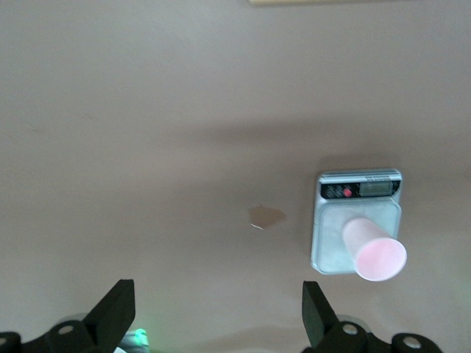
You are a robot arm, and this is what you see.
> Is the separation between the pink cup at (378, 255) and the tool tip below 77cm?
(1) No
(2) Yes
2
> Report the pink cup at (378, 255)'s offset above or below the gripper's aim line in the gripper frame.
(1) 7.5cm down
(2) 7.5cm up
1
